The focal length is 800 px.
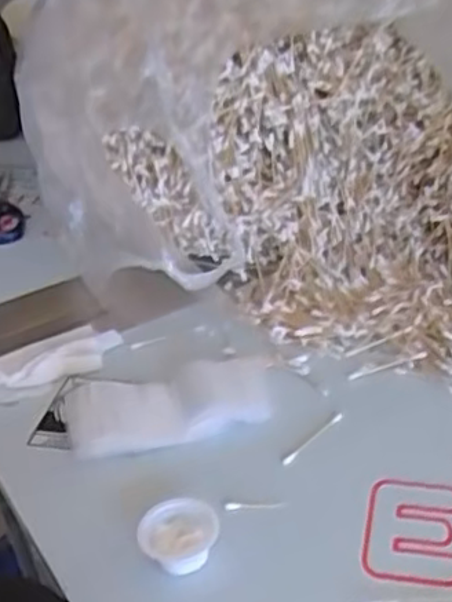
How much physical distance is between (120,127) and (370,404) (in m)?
0.36

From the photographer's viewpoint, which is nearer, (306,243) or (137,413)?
(137,413)

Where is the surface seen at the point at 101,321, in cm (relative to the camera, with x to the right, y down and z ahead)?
(-12.1, 2.1, 79.7)

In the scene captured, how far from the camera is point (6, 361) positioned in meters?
0.72

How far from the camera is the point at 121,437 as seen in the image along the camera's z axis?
2.079ft

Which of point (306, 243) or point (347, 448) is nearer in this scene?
point (347, 448)

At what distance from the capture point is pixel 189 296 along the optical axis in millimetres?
795

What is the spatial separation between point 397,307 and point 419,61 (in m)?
0.28

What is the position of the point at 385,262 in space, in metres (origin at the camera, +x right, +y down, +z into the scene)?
(0.163, -0.039, 0.816)

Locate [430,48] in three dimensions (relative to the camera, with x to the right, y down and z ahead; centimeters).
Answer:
(21.3, -26.1, 84.2)

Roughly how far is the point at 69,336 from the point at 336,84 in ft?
1.15

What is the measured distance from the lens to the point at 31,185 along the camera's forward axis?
1.05 m

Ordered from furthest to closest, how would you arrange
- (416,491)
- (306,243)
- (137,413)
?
(306,243), (137,413), (416,491)

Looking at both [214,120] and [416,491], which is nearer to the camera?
[416,491]

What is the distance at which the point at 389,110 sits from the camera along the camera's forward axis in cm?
81.6

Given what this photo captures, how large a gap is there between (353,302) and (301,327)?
2.49 inches

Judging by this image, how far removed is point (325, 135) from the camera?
816 mm

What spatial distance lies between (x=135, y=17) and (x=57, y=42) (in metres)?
0.08

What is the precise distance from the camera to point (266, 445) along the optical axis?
0.63m

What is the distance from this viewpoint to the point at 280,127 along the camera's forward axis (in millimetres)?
789

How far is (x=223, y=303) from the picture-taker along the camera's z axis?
2.595 ft

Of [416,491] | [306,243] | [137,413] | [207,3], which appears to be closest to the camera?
[416,491]

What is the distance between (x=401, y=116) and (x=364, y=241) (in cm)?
13.0
